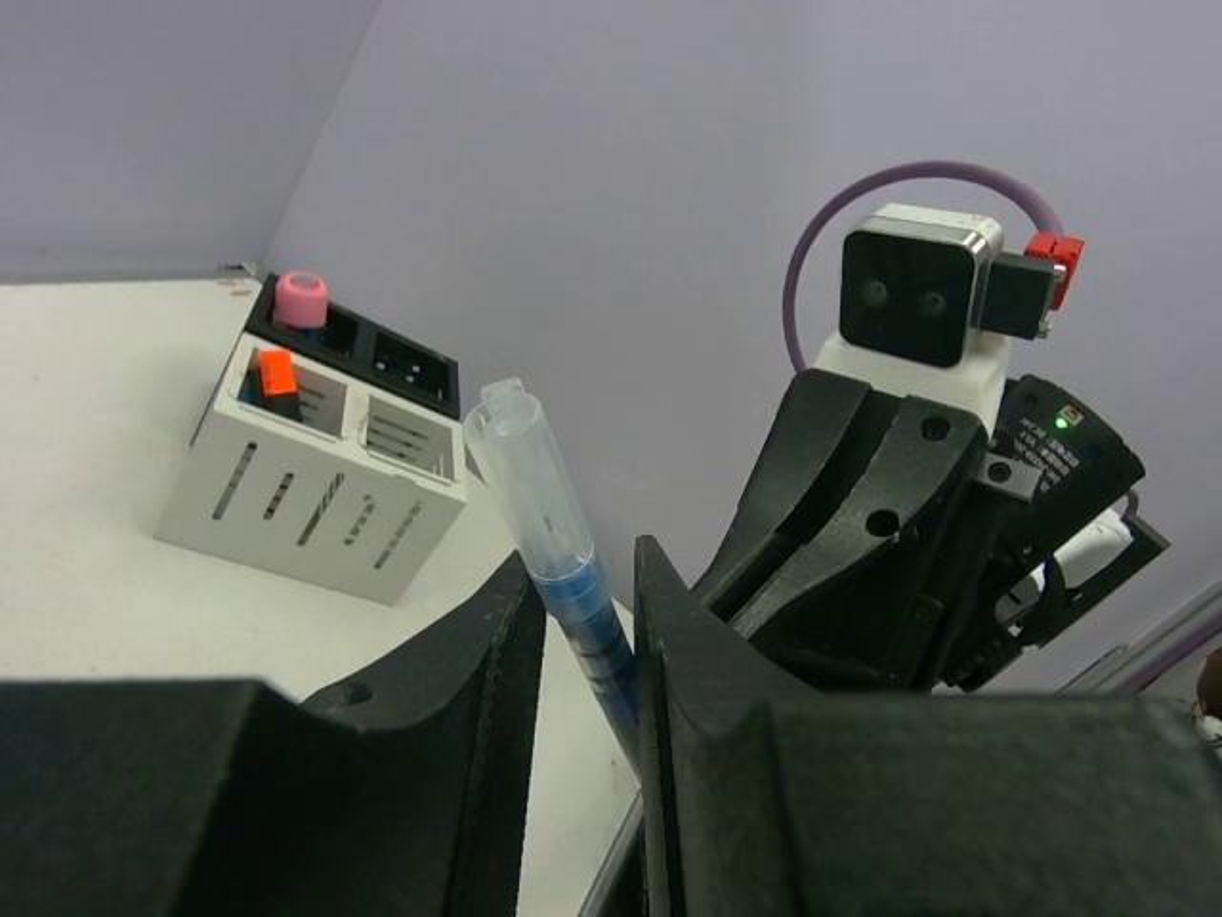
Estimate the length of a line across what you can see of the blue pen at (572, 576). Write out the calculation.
Actual size ≈ 1.1 cm
Edge pixels: (540, 593), (600, 563)
Size in pixels = √((600 - 540)² + (593 - 563)²) = 67 px
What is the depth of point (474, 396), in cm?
89.2
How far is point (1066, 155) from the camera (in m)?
0.635
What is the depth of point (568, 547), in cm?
11.2
